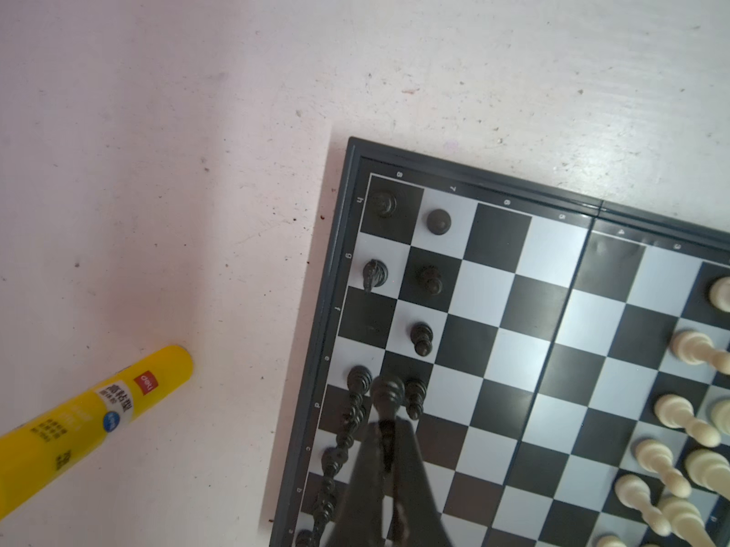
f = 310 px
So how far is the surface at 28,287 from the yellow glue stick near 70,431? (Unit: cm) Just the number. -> 13.7
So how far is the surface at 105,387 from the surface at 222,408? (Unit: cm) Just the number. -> 6.9
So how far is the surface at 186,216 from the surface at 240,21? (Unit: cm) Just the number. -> 10.7
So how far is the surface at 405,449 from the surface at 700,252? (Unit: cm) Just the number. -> 17.0
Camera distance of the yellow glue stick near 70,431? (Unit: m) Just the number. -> 0.137
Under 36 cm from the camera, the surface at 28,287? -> yes
